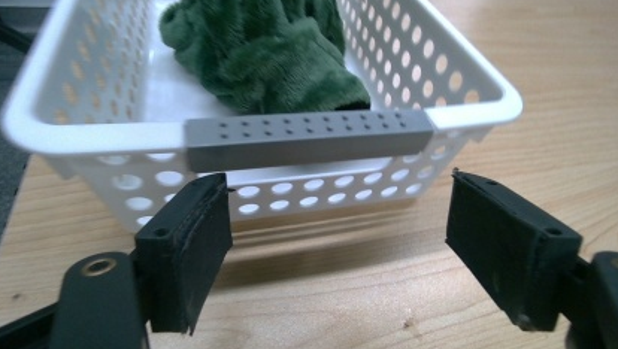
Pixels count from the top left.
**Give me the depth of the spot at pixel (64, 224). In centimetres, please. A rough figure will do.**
around 15 centimetres

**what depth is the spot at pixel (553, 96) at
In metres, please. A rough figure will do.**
around 0.27 metres

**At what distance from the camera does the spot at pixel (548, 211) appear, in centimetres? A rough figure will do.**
around 19 centimetres

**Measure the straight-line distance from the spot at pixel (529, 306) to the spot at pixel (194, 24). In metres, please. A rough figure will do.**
around 0.21 metres

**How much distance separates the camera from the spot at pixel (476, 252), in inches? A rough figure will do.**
around 3 inches

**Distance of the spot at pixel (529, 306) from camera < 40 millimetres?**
no

